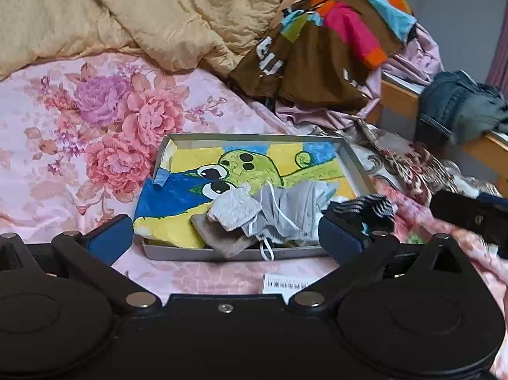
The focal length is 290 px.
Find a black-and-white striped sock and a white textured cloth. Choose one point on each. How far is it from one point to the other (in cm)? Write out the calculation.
Black-and-white striped sock: pixel (363, 209), depth: about 33.3 cm
White textured cloth: pixel (232, 208), depth: about 36.7 cm
Offset across the image: about 16.7 cm
Depth offset = 36.7 - 33.3 = 3.4 cm
Distance = sqrt(offset across the image^2 + depth offset^2) = sqrt(16.7^2 + 3.4^2) = 17.0 cm
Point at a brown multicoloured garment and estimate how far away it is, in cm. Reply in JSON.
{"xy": [330, 45], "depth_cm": 57.1}
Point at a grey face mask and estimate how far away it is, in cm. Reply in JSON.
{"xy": [290, 209], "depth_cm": 34.1}
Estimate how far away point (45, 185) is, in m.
0.377
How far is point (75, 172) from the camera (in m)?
0.444
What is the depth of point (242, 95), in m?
0.695
